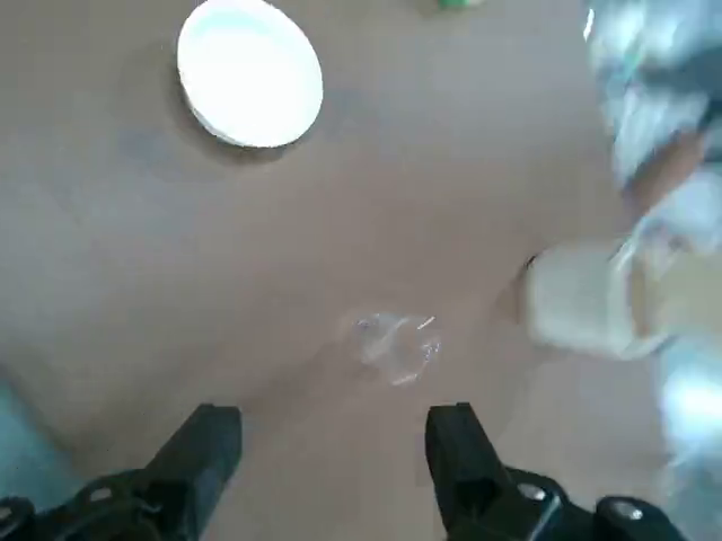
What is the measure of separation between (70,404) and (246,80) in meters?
0.291

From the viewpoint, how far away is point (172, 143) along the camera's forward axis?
1.172 ft

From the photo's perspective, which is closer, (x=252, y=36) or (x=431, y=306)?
(x=252, y=36)

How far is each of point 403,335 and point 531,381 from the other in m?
0.208

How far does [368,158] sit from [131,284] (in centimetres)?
24.9

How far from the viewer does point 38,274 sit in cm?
31.3

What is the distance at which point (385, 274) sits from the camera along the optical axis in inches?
17.82

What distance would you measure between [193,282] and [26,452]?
0.536 ft

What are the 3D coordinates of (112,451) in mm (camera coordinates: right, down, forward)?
(-193, 135, 332)

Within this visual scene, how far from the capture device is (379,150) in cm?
45.3

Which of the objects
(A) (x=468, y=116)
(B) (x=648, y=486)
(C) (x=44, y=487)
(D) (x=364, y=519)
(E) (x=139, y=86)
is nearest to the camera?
(C) (x=44, y=487)

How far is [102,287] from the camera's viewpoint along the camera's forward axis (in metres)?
0.331

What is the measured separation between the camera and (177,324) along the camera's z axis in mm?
357

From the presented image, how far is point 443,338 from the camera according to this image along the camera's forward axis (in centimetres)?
48.8

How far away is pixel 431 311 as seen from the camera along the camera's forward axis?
48.0cm

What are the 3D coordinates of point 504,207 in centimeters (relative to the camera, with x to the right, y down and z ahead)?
(17.3, -8.3, 53.8)

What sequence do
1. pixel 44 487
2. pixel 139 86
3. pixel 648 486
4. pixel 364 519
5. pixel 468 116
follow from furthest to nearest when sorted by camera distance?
pixel 648 486, pixel 468 116, pixel 364 519, pixel 139 86, pixel 44 487

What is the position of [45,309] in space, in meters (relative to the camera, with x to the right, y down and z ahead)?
(-0.231, 0.025, 0.314)

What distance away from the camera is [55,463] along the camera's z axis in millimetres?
314

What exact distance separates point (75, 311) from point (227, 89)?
0.211m

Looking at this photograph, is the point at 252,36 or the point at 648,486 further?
the point at 648,486

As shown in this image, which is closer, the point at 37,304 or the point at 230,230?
the point at 37,304

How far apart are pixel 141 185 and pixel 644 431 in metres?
0.761
